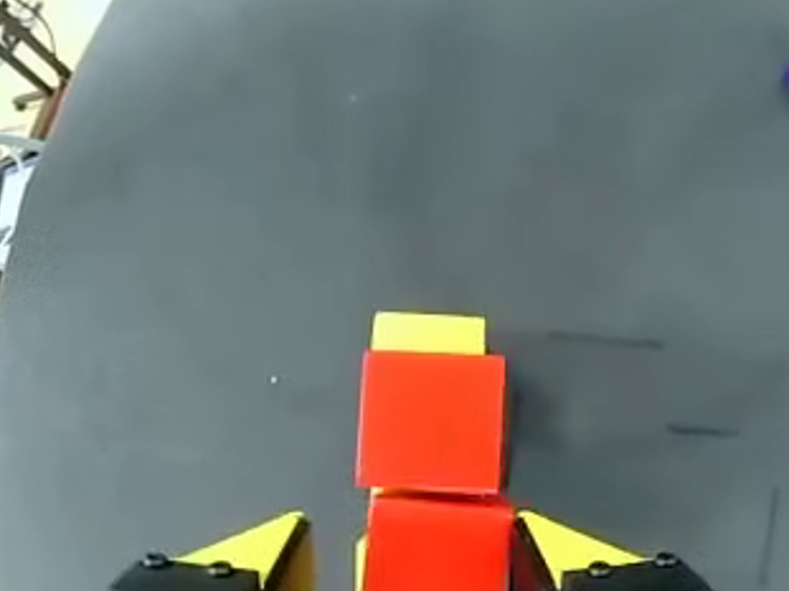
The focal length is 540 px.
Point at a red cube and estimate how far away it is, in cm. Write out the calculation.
Pixel: (432, 407)
Opposite edges: (360, 419), (502, 425)
Span in the image = sqrt((502 - 360)**2 + (425 - 419)**2) = 142 px
Real span ~ 3.0 cm
Depth = focal length * real span / span in the image = 540 * 3.0 / 142 = 11.4 cm
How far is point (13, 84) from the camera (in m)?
1.242
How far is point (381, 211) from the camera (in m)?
0.249
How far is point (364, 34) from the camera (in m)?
0.272
